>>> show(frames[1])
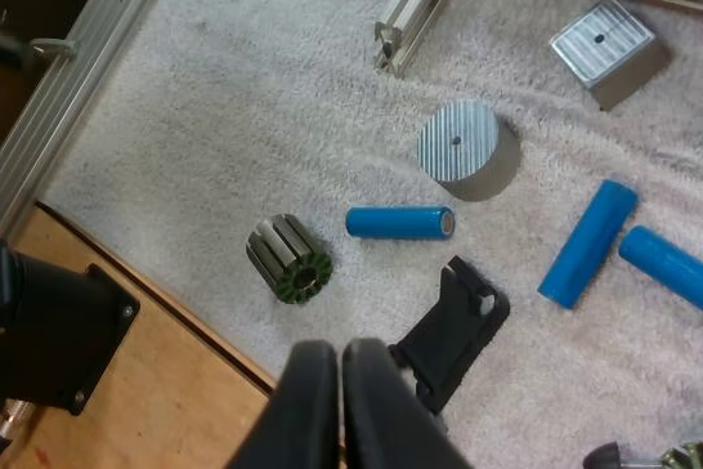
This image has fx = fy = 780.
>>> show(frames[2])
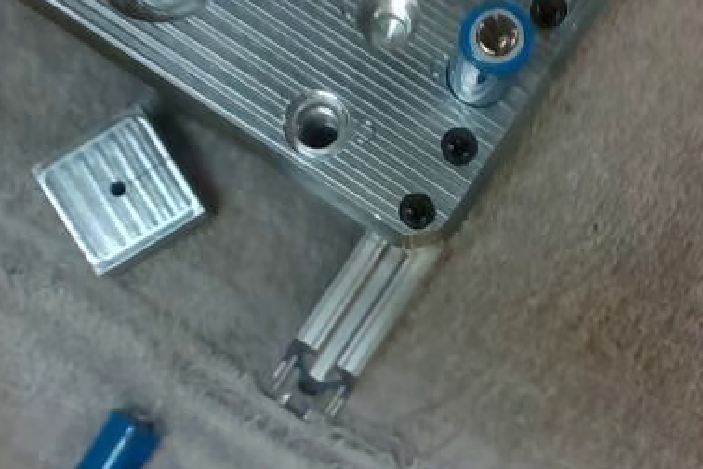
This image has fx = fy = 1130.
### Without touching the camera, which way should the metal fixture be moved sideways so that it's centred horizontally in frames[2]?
Right

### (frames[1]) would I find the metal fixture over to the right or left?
Right

